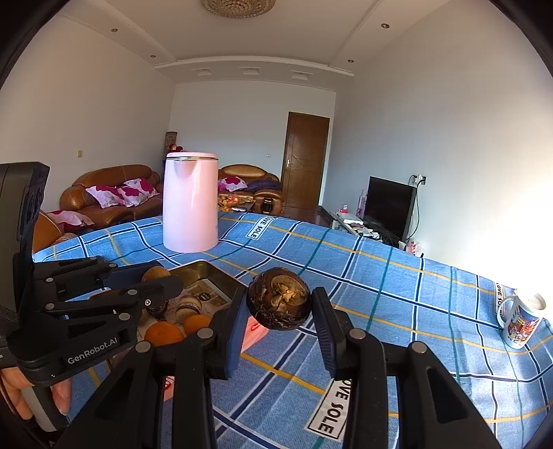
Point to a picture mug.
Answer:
(518, 323)

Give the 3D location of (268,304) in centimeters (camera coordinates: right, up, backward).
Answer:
(-0.5, -3.3, -10.2)

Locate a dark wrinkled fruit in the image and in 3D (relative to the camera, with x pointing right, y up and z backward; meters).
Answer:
[279, 299], at (0.000, -0.030, -0.103)

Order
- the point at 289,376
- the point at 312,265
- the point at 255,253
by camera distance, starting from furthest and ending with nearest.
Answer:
the point at 255,253 → the point at 312,265 → the point at 289,376

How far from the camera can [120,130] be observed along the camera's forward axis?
235.4cm

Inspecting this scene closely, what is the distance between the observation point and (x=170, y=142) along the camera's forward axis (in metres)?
3.772

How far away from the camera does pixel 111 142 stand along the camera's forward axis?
7.348 ft

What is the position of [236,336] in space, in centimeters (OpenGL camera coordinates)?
(-1.8, -4.2, -8.3)

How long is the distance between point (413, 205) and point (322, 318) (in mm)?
1614

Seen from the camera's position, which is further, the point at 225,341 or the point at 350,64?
the point at 350,64

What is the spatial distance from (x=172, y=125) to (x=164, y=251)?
4.587 meters

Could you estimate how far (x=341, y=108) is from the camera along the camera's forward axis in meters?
3.421

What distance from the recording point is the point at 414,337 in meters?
0.244

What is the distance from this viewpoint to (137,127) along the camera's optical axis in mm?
2742

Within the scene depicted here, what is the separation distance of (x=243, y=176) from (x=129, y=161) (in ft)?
6.949

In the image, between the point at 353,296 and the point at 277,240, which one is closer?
the point at 353,296

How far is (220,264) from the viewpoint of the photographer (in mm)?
397

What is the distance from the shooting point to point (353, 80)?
2.772 metres

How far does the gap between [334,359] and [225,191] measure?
11.571 feet
